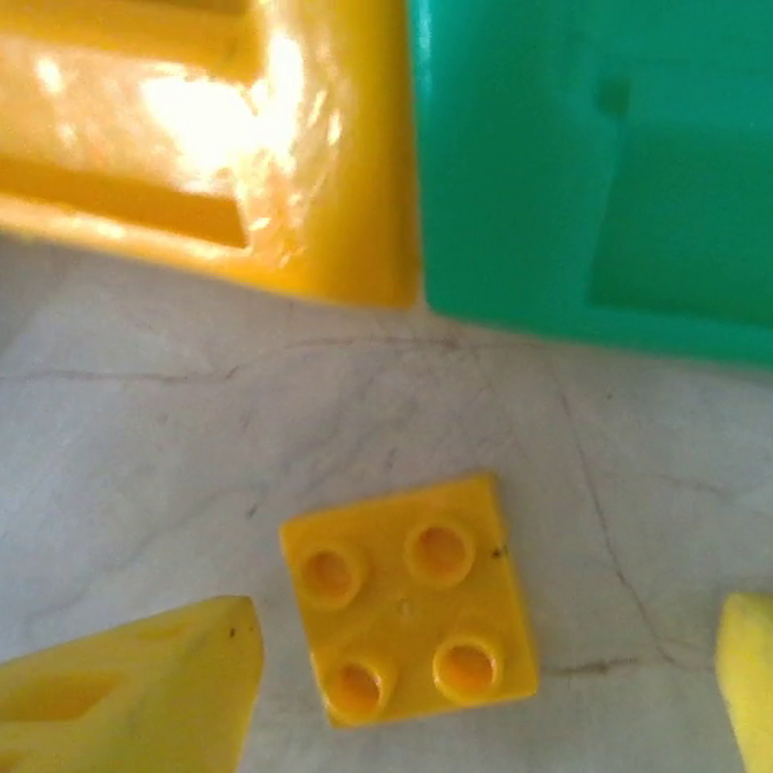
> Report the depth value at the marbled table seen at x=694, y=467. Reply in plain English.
The distance from the camera to the marbled table seen at x=694, y=467 is 9.3 cm.
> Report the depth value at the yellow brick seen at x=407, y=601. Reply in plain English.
The distance from the camera to the yellow brick seen at x=407, y=601 is 8.8 cm.
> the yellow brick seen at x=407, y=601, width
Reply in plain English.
From the image, the width of the yellow brick seen at x=407, y=601 is estimated at 3.1 cm.
